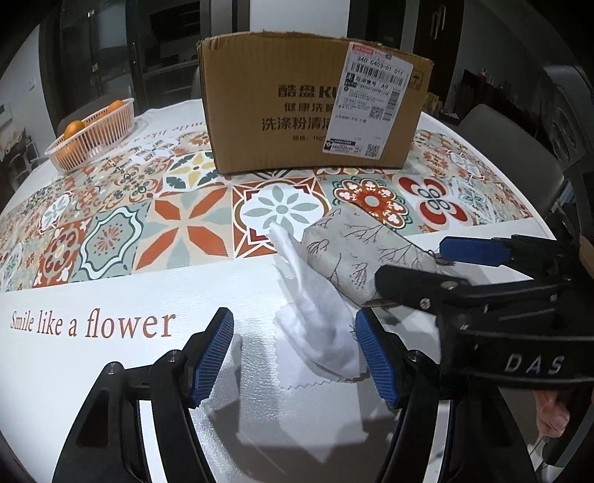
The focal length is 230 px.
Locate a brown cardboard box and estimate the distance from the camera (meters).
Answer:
(312, 100), 0.176 meters

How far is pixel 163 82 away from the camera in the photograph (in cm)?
205.6

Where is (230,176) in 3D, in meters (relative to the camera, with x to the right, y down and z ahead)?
(-0.069, -0.083, 0.231)

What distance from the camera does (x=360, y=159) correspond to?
0.785 feet

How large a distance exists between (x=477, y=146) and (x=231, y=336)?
680 millimetres

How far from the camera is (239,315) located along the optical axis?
0.452 ft

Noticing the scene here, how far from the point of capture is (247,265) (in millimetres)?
161

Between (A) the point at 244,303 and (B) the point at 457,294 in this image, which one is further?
(A) the point at 244,303

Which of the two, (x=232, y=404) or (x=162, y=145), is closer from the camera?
(x=232, y=404)

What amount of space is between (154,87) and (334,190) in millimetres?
3468

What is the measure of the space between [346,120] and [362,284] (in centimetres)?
16.6

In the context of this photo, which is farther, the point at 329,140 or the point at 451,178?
the point at 451,178

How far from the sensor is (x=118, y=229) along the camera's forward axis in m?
0.180

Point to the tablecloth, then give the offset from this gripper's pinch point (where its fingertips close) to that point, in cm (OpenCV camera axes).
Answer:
(111, 230), offset (-18.7, -5.7, 4.8)

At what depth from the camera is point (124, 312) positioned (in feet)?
0.427

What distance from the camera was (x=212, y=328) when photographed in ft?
0.310

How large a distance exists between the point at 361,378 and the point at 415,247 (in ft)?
0.356

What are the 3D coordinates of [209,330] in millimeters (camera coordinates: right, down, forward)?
(-38, 35, 93)

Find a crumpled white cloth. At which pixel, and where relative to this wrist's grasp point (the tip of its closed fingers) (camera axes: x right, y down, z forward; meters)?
[316, 316], offset (0.011, -0.002, -0.017)

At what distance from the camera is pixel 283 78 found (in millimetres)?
155
